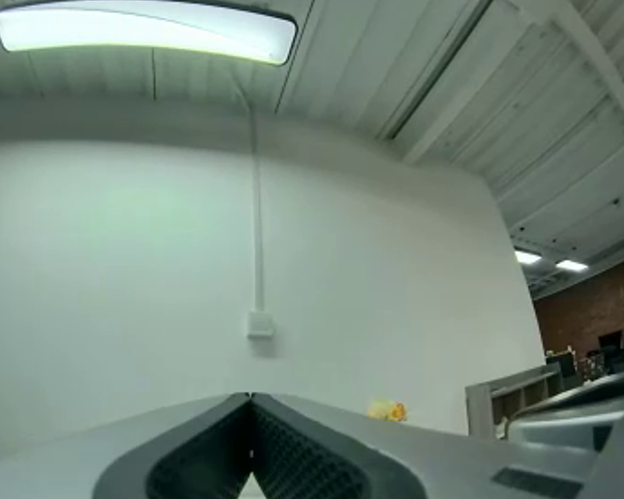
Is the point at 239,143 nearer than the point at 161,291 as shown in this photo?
No

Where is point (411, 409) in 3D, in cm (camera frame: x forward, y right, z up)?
(104.5, 43.9, -65.6)

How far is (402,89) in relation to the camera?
158.6 cm

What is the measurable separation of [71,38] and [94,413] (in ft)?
4.41

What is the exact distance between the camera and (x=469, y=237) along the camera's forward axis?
5.821 feet

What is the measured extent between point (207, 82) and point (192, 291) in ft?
3.87

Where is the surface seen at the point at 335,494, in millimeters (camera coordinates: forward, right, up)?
(58, 9, -64)

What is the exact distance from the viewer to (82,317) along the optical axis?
0.70 meters

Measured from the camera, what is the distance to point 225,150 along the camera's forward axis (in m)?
1.28

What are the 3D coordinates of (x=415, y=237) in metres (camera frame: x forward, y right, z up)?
(1.524, 0.573, 0.067)

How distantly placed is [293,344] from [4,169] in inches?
61.15

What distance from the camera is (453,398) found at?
115.6cm

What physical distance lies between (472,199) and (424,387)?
153.7cm

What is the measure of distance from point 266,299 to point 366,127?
140.8 cm

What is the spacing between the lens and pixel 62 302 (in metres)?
0.68

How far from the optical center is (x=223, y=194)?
1154 mm

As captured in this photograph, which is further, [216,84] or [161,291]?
[216,84]

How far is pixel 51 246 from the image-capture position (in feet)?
2.42

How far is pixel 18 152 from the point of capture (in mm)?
812

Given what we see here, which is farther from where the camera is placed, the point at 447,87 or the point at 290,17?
the point at 447,87

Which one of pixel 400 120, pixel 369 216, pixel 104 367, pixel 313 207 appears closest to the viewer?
pixel 104 367

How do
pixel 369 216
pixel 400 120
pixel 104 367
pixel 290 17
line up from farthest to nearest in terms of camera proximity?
pixel 400 120 > pixel 369 216 > pixel 290 17 > pixel 104 367

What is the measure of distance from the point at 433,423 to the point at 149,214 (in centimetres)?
150.2
